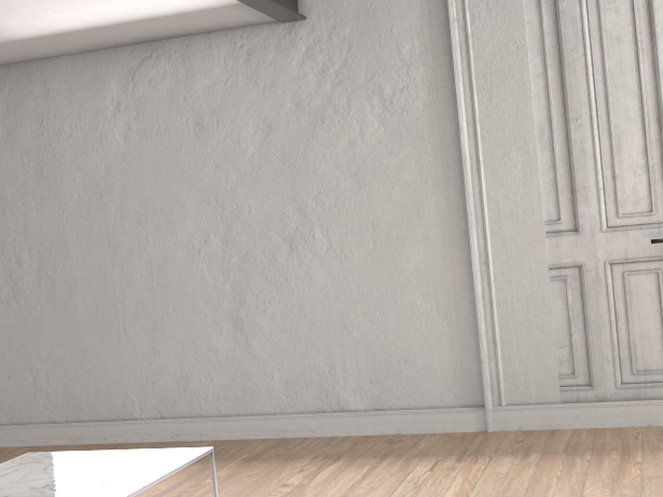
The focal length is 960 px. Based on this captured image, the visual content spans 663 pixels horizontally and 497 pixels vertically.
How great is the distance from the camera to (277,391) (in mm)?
5760

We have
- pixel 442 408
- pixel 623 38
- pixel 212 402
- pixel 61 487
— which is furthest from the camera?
pixel 212 402

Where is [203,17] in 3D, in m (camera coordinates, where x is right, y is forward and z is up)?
(-0.72, 5.40, 1.30)

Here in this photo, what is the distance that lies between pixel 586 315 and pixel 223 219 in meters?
2.21

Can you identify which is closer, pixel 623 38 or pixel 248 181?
pixel 623 38

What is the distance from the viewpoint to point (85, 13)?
16.7 ft

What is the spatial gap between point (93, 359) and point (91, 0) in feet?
7.77

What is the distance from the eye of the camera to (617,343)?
516cm

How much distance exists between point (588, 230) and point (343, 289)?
1.44 m

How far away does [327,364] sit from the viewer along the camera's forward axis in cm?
565

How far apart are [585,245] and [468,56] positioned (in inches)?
48.5

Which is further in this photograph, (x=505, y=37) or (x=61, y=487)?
(x=505, y=37)

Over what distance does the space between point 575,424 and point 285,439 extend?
1.69 m

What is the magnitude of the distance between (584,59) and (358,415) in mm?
2381

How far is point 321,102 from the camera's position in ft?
18.3

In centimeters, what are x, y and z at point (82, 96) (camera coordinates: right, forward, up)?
(-157, 609, 96)

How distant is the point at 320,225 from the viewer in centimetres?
563

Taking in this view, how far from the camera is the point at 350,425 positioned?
559cm

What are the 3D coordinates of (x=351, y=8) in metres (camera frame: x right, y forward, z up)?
(0.12, 5.51, 1.39)

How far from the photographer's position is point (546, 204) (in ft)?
17.2

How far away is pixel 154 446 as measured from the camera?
5.86m

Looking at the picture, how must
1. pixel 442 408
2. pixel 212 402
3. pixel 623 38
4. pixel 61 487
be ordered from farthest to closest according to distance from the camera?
1. pixel 212 402
2. pixel 442 408
3. pixel 623 38
4. pixel 61 487

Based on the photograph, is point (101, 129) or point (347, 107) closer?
point (347, 107)
